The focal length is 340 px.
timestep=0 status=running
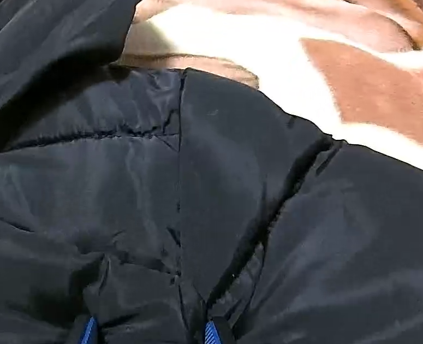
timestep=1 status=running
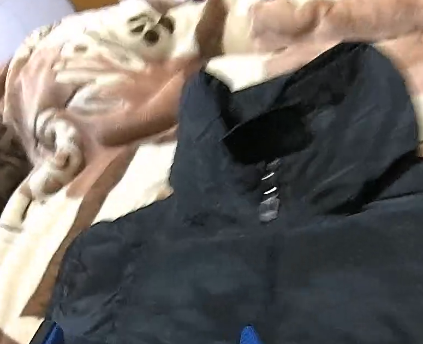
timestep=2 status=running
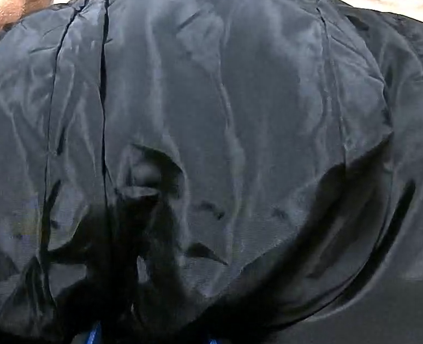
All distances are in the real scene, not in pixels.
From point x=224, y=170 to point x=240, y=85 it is three centimetres.
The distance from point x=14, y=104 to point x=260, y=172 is nine centimetres.
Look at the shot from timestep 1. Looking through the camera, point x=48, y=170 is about sixty centimetres away.
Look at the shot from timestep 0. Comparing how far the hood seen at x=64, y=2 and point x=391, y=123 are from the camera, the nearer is the hood seen at x=64, y=2.
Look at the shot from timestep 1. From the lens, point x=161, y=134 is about sixty centimetres away.
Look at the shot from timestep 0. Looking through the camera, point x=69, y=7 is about fourteen centimetres away.
